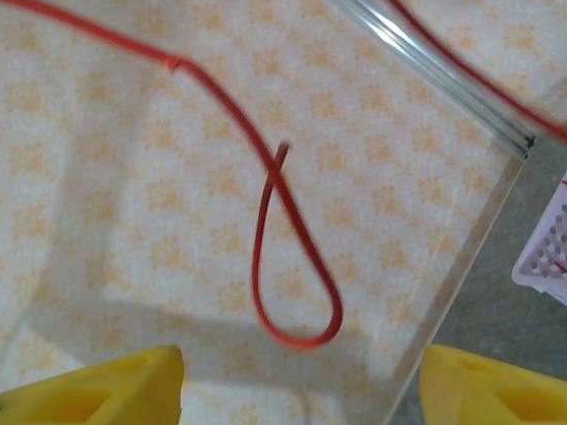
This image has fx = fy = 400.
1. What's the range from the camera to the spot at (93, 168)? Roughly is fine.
0.61 m.
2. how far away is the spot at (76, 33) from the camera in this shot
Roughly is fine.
0.63 m.
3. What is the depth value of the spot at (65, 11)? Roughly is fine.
0.63 m.
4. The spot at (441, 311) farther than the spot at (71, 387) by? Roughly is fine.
0.61 m.
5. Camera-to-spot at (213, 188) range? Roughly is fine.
0.64 m.
